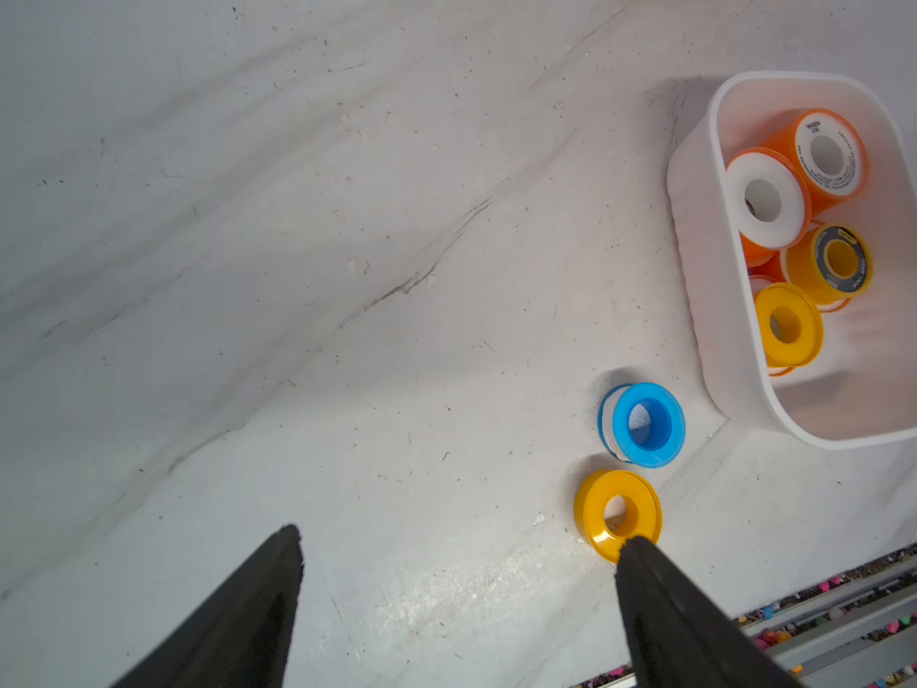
Input: Is the gripper on the left-hand side of the shallow white plastic storage box @ (878, 390)? Write 1 for yes and 0 for no.
Output: 1
Input: How must the shallow white plastic storage box @ (878, 390) translate in the camera frame (left/right, up/down, forward/back) to arrive where the blue spool @ (649, 445) is?
Output: 7in to the left, 1in down and 1in back
Input: In the picture, would the shallow white plastic storage box @ (878, 390) be moved right or left to get to the yellow spool @ (610, 483)?
Output: left
